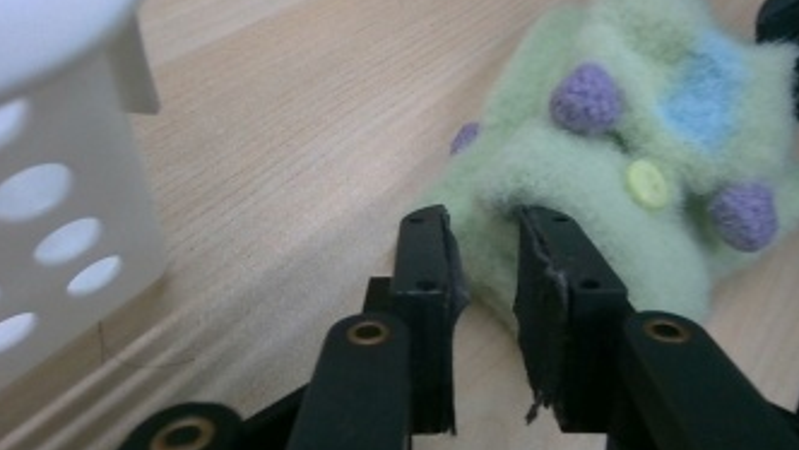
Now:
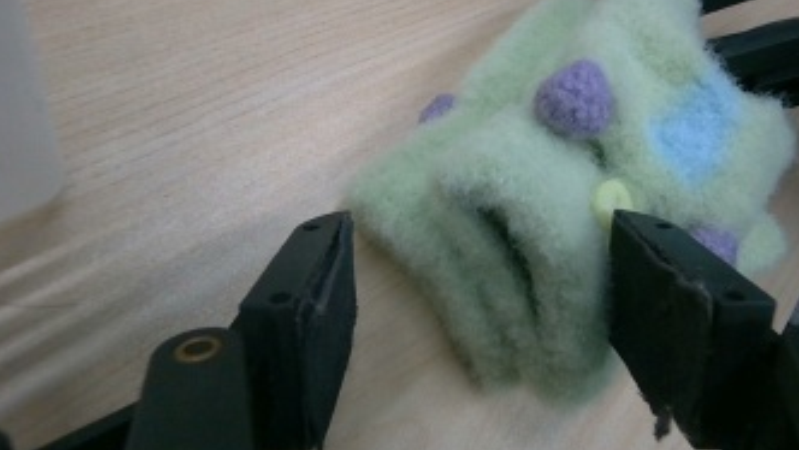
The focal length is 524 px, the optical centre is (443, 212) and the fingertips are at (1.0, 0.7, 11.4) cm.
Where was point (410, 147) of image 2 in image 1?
[448, 177]
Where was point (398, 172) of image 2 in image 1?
[441, 200]
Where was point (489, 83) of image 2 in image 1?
[506, 105]
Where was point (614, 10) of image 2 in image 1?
[603, 11]
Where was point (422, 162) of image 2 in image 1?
[461, 187]
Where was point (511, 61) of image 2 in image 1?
[521, 81]
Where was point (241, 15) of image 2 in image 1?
[281, 89]
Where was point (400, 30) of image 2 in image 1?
[418, 71]
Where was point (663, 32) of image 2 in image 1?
[648, 18]
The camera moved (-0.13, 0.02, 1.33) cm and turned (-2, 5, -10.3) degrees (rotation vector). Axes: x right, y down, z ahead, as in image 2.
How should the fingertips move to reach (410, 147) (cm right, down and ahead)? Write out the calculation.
In image 1: (448, 177)
Lens distortion: small
With the camera's turn undone = (448, 177) rotated by (2, -5, 10.3) degrees = (410, 156)
Parallax in y = 156 − 147 = 9 px, too small to triangulate
Depth by eye ≈ 12.6 cm
Right of the camera = (x − centre x) × depth / focal length = (410 − 443) × 12.6 / 524 = -0.8 cm
Down from the camera = (y − centre y) × depth / focal length = (147 − 212) × 12.6 / 524 = -1.6 cm
From the fingertips = (right, down, depth) − fingertips = (-0.8, -1.6, 12.6) − (1.0, 0.7, 11.4) = (-1.8, -2.3, 1.2) cm
Between the fingers? no
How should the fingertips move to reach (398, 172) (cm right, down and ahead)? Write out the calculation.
In image 1: (441, 200)
Lens distortion: small
With the camera's turn undone = (441, 200) rotated by (2, -5, 10.3) degrees = (399, 177)
Parallax in y = 177 − 172 = 5 px, too small to triangulate
Depth by eye ≈ 12.0 cm
Right of the camera = (x − centre x) × depth / focal length = (398 − 443) × 12.0 / 524 = -1.0 cm
Down from the camera = (y − centre y) × depth / focal length = (172 − 212) × 12.0 / 524 = -0.9 cm
From the fingertips = (right, down, depth) − fingertips = (-1.0, -0.9, 12.0) − (1.0, 0.7, 11.4) = (-2.0, -1.6, 0.6) cm
Between the fingers? maybe
